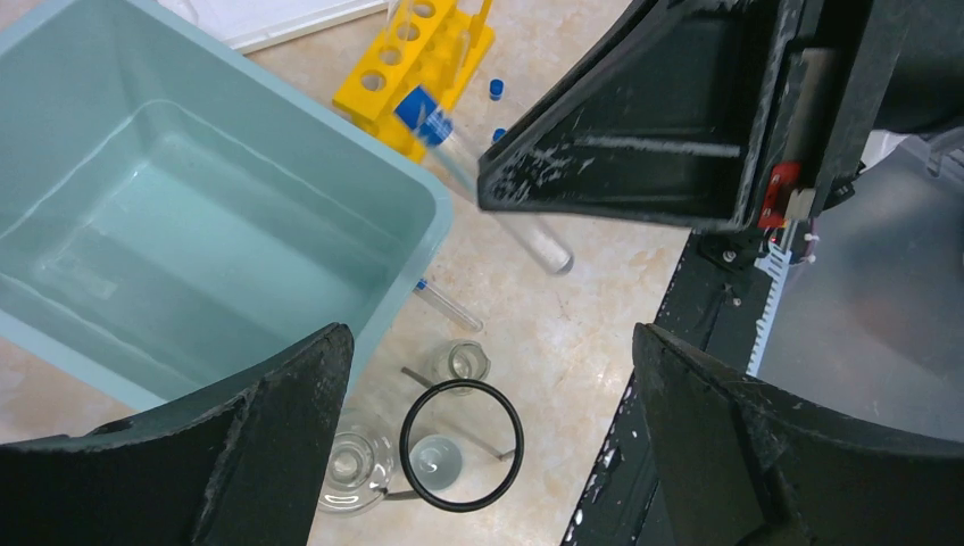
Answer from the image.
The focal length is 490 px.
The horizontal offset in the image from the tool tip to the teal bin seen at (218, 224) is twenty-four centimetres left.
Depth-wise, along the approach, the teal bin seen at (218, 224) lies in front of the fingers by twenty-three centimetres.
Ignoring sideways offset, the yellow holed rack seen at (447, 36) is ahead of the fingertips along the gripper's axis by forty centimetres.
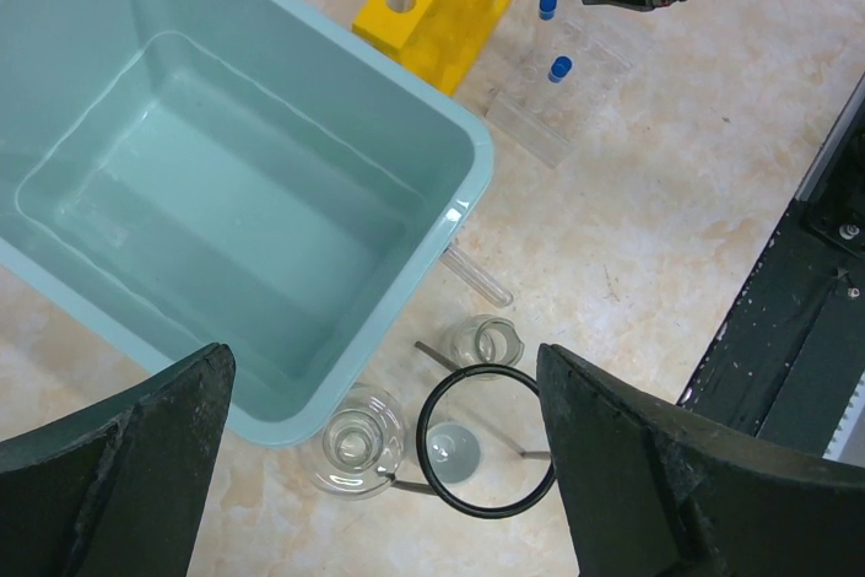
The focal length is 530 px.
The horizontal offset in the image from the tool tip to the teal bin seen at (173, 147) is seventeen centimetres left.
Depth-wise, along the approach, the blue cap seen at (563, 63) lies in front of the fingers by thirty-seven centimetres.
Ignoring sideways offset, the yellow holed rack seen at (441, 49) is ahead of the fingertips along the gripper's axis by thirty-five centimetres.
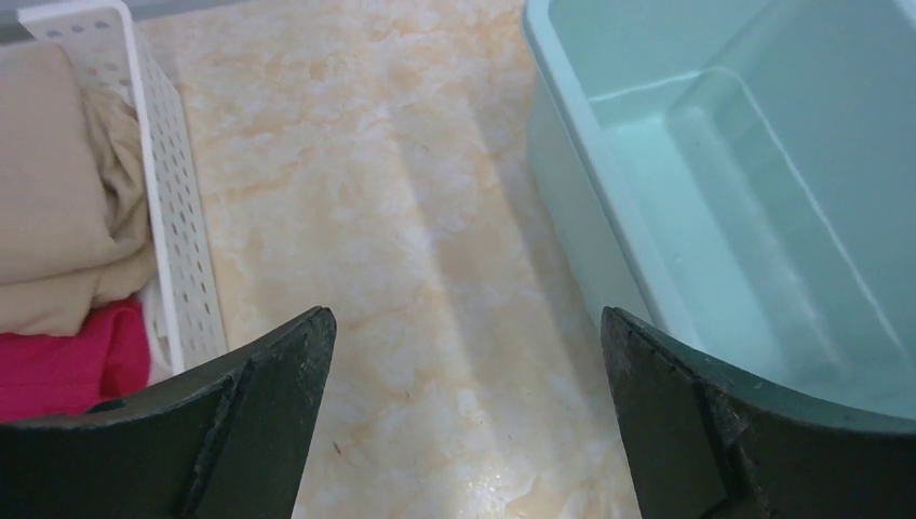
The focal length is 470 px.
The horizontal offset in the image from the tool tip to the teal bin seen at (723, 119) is twenty-one centimetres right.
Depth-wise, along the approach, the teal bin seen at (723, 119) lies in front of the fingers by twenty-five centimetres.
